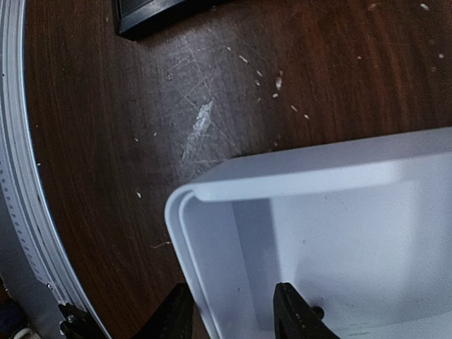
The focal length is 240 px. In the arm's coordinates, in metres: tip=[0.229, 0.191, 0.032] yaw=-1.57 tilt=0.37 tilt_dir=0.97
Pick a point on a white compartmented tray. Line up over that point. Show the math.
White compartmented tray: pixel (346, 222)
Spot straight below the gripper: (233, 296)
Gap right in the picture ≈ 0.044 m
Gap up in the picture ≈ 0.030 m
Picture right, in the arm's axes = (cos(yaw), sin(yaw)) = (cos(-1.57), sin(-1.57)) = (0.001, -1.000)
Picture up, in the arm's axes = (-sin(yaw), cos(yaw)) = (1.000, 0.001)
Move = gap right × picture right + gap up × picture up = 0.044 × (0.001, -1.000) + 0.030 × (1.000, 0.001) = (0.030, -0.044) m
New position = tip + move = (0.229, 0.191) + (0.030, -0.044) = (0.259, 0.147) m
Distance to move = √(0.030² + (-0.044)²) = 0.053 m
Lined up to begin with (within 0.02 m)? 0.053 ≥ 0.02, so no
